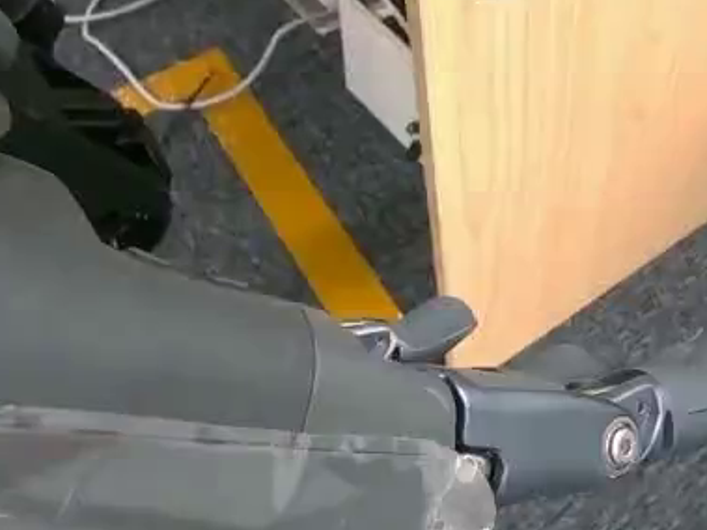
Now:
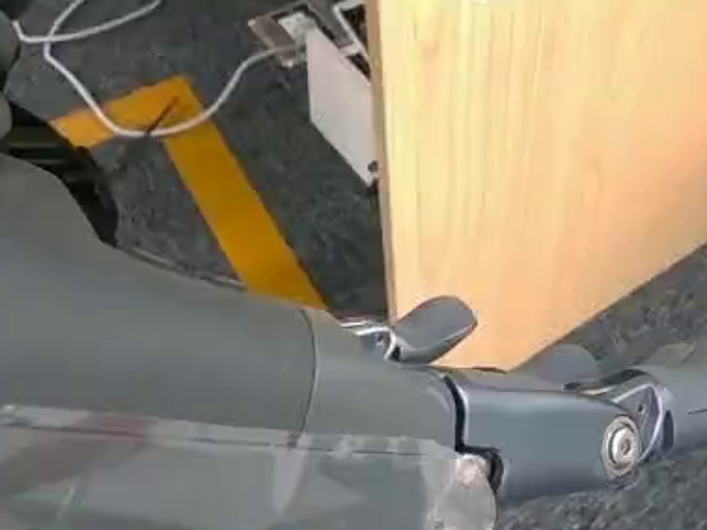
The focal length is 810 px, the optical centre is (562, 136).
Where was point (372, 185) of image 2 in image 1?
[411, 147]
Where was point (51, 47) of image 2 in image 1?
[89, 26]
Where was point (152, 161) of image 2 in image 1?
[194, 133]
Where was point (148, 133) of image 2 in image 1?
[188, 105]
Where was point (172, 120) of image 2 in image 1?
[210, 91]
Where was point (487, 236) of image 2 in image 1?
[530, 189]
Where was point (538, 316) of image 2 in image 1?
[583, 270]
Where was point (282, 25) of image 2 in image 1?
out of view
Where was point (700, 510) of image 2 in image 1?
out of view
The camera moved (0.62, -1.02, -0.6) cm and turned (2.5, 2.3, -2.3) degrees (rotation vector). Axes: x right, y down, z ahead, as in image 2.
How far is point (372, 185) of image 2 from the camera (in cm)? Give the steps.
Same point in image 1: (411, 147)
Lens distortion: small
Without the rotation = (411, 147) rotated by (-2.5, -2.3, 2.3) degrees = (376, 176)
Disparity in y = 176 - 185 = -9 px, too small to triangulate
Depth by eye ≈ 91.9 cm
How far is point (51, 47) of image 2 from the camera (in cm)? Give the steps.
Same point in image 1: (89, 26)
Lens distortion: small
Without the rotation = (89, 26) rotated by (-2.5, -2.3, 2.3) degrees = (51, 40)
Disparity in y = 40 - 47 = -7 px, too small to triangulate
Depth by eye ≈ 97.2 cm
